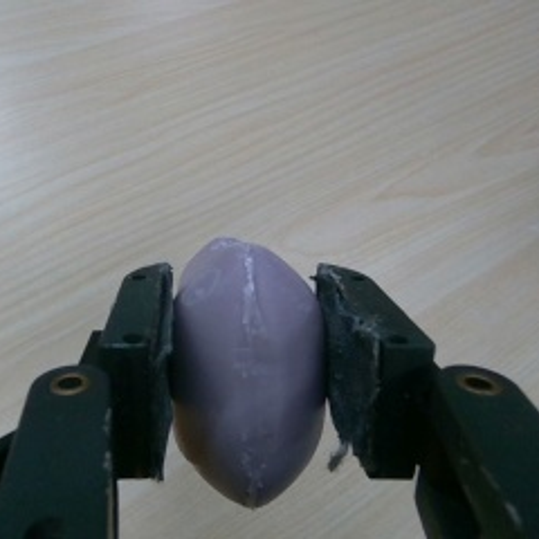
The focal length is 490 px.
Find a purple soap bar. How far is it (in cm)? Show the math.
Location: (248, 320)
Edges: (248, 243), (248, 506)
Size in pixels = 506 − 243 = 263 px
True size ≈ 4.6 cm
Distance = focal length × true size / size in pixels = 490 × 4.6 / 263 = 8.6 cm
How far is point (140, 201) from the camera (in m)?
0.29
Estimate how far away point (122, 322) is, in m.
0.08
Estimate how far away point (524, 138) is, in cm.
33.2
